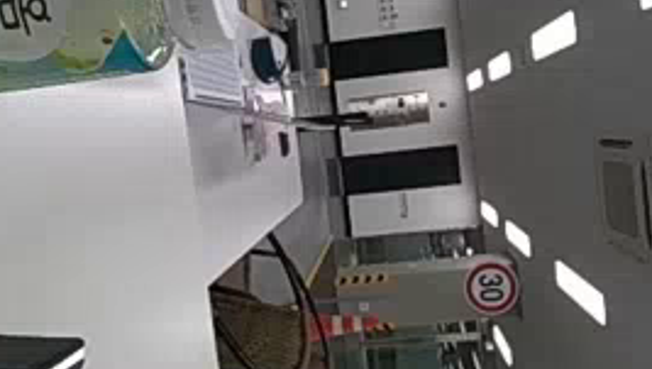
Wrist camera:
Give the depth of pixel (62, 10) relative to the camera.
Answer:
From where the picture was taken, pixel (62, 10) is about 0.19 m away.
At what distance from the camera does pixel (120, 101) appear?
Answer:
The distance from the camera to pixel (120, 101) is 0.49 m.
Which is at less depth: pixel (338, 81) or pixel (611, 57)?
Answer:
Between pixel (338, 81) and pixel (611, 57), the one that comes first in depth is pixel (611, 57).
